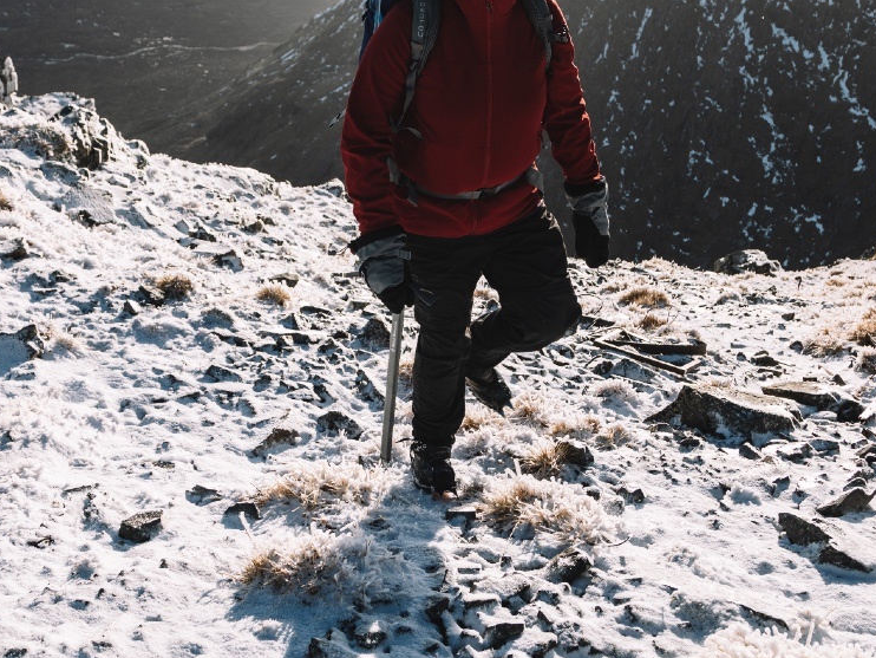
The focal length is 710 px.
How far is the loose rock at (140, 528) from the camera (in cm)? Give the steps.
Endpoints: (119, 526), (161, 526)
Real size ≈ 24.1 cm
Size in the image = 161 − 119 = 42 px
Depth = focal length × real size ÷ size in the image = 710 × 24.1 ÷ 42 = 407.4 cm
